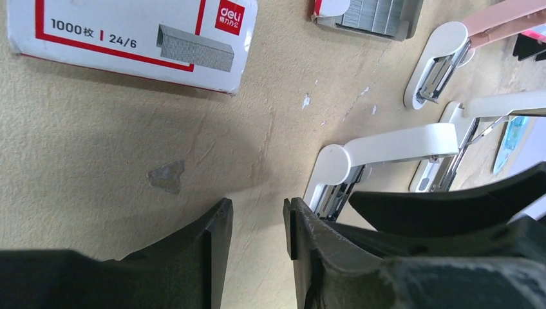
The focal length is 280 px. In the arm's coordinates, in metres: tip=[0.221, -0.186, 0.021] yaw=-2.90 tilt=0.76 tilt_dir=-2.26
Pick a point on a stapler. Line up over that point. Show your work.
Stapler: pixel (512, 16)
Spot straight below the gripper: (248, 192)
Error right in the image: about 0.172 m
Error up in the image: about 0.097 m
Image right, in the arm's axes = (cos(yaw), sin(yaw)) = (cos(-2.90), sin(-2.90)) = (-0.971, -0.239)
Image up, in the arm's axes = (-sin(yaw), cos(yaw)) = (0.239, -0.971)
Move = error right * image right + error up * image up = 0.172 * (-0.971, -0.239) + 0.097 * (0.239, -0.971) = (-0.144, -0.135) m
Goal = tip + move = (0.221, -0.186) + (-0.144, -0.135) = (0.077, -0.321) m
Distance to move = sqrt((-0.144)^2 + (-0.135)^2) = 0.197 m
Lined up to begin with (within 0.02 m)? 0.197 >= 0.02, so no
